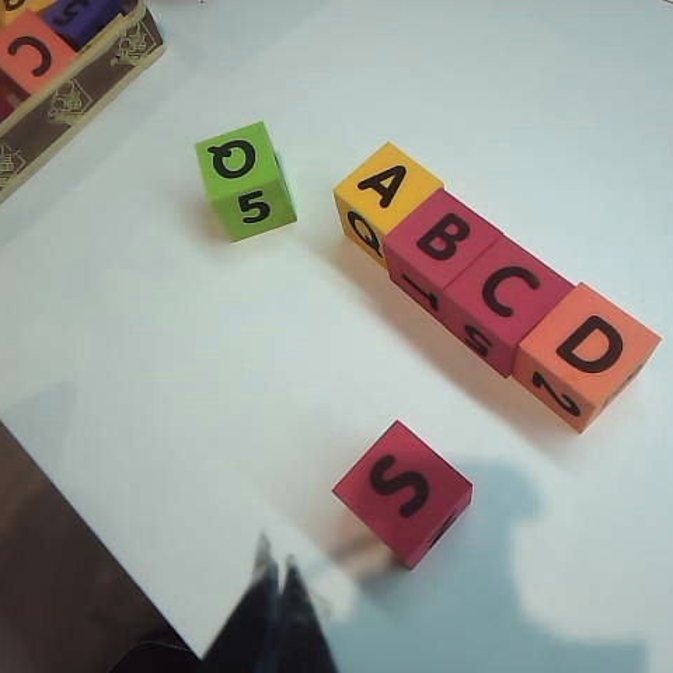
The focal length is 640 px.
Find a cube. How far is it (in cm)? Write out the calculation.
Location: (585, 351)
Edge pixels: (543, 400), (619, 309)
Size in the image = sqrt((619 - 543)^2 + (400 - 309)^2) = 119 px
Real size: about 6.5 cm
Depth = focal length * real size / size in the image = 640 * 6.5 / 119 = 35.0 cm
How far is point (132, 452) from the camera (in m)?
0.41
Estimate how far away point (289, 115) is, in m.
0.50
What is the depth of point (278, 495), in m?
0.38
